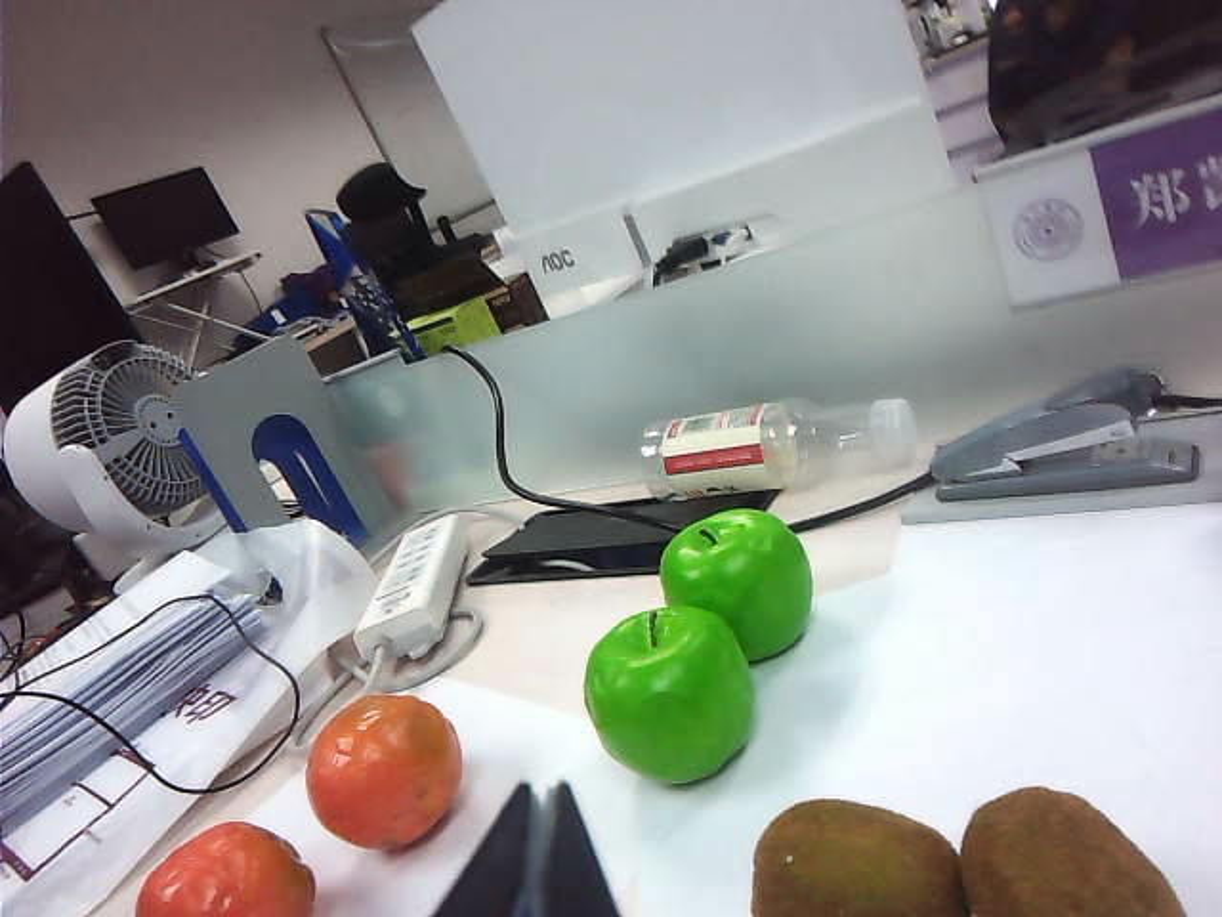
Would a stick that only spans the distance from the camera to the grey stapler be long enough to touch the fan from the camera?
no
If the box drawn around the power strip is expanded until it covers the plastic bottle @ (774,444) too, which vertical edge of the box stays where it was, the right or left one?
left
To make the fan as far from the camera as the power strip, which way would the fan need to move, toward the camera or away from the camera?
toward the camera
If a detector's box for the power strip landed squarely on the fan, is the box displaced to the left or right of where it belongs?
left
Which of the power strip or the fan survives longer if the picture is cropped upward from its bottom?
the fan
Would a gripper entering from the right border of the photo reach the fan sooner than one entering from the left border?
no
